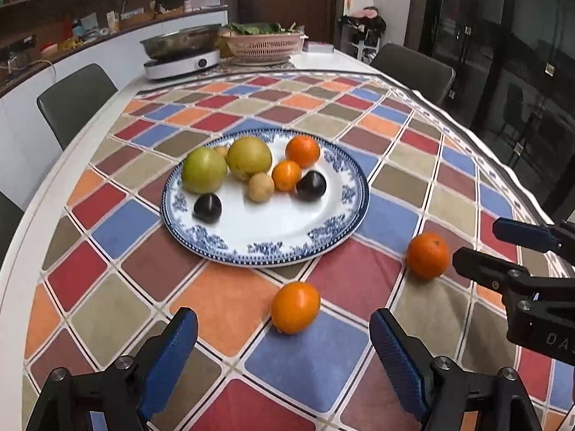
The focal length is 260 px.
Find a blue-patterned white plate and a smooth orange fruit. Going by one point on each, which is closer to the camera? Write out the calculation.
Blue-patterned white plate: at (287, 229), depth ≈ 23.5 cm
Smooth orange fruit: at (297, 302), depth ≈ 16.6 cm
Depths: 16.6 < 23.5
Answer: smooth orange fruit
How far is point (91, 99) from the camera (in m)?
0.60
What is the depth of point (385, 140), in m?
0.36
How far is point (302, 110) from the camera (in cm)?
41.4
